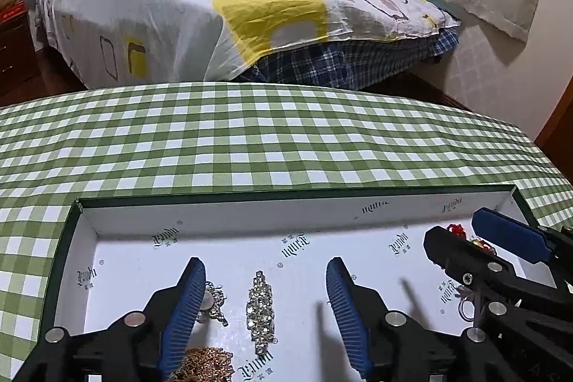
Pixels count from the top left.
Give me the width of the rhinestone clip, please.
1.5cm
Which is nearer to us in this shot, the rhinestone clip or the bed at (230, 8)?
The rhinestone clip
